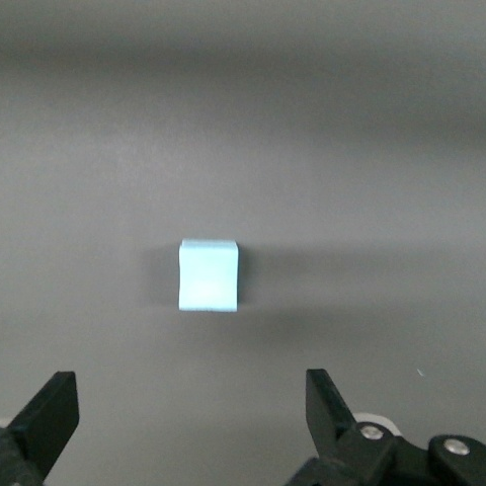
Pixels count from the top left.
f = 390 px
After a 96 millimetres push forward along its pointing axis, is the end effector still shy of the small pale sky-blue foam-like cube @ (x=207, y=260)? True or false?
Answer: True
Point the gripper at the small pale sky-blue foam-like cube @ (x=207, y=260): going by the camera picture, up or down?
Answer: Up
